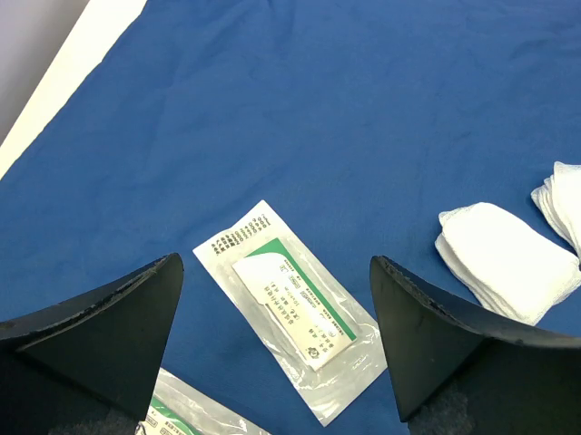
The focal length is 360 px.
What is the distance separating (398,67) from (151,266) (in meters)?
0.29

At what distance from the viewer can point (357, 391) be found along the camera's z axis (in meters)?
0.19

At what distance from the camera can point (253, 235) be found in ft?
0.78

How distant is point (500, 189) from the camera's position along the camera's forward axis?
0.25 meters

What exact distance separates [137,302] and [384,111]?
0.25 metres

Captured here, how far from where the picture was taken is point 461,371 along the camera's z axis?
2.78 inches

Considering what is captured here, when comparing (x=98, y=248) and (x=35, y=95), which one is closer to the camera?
(x=98, y=248)

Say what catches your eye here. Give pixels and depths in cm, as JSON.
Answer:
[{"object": "flat packet", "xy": [290, 304], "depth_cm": 21.3}, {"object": "cloth", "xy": [318, 109], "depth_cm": 29.9}]

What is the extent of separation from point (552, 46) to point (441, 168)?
189 millimetres

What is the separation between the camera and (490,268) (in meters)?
0.21

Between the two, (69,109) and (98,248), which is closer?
(98,248)

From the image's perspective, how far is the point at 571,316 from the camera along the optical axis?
207mm

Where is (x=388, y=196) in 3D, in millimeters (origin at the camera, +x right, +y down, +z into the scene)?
(70, -18, 253)

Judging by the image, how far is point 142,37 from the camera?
1.219 feet

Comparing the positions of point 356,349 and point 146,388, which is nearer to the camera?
point 146,388

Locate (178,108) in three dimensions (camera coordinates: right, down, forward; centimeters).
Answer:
(-9.7, -10.0, 31.2)

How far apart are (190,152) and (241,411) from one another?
0.626 ft

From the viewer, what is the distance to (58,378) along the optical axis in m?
0.07
